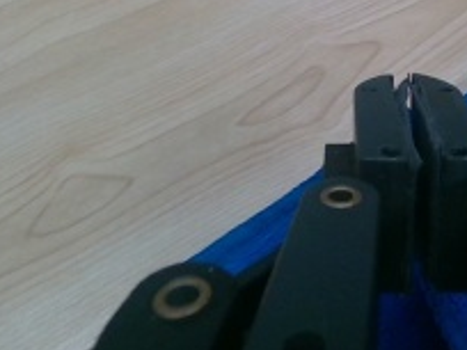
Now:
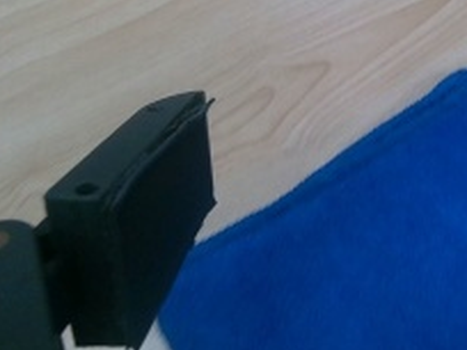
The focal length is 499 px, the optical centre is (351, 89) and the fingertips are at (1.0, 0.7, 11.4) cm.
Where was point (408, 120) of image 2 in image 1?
out of view
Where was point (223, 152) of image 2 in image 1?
[274, 133]
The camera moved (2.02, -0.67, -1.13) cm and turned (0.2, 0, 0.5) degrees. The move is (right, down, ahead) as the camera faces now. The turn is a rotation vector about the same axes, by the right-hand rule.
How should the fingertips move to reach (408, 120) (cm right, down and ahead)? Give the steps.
Same point in image 1: out of view, so can't triangulate
Depth ≈ 18.6 cm
Right of the camera = (x - centre x) · depth / focal length = (408 - 351) · 18.6 / 499 = 2.1 cm
Down from the camera = (y - centre y) · depth / focal length = (120 - 89) · 18.6 / 499 = 1.2 cm
Offset = (right, down, depth) - fingertips = (2.1, 1.2, 18.6) - (1.0, 0.7, 11.4) = (1.1, 0.5, 7.2) cm
If I closed now, would that point be between the fingertips? no
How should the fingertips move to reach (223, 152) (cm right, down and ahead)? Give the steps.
Same point in image 1: (274, 133)
Lens distortion: small
With the camera's turn undone = (274, 133) rotated by (-0.2, 0, -0.5) degrees = (274, 135)
Disparity in x = 274 - 223 = 51 px
Pixels from centre = 274 - 351 = -77 px
Depth = (focal length · move right - pixels from centre · move ahead) / disparity = (499 · 2.02 - (-77) · (-1.13)) / 51 = (1007.98 - 87.01) / 51 = 920.97 / 51 = 18.1 cm
Right of the camera = (x - centre x) · depth / focal length = (223 - 351) · 18.1 / 499 = -4.6 cm
Down from the camera = (y - centre y) · depth / focal length = (152 - 89) · 18.1 / 499 = 2.3 cm
Offset = (right, down, depth) - fingertips = (-4.6, 2.3, 18.1) - (1.0, 0.7, 11.4) = (-5.6, 1.6, 6.7) cm
If I closed now, would that point be between the fingertips? no
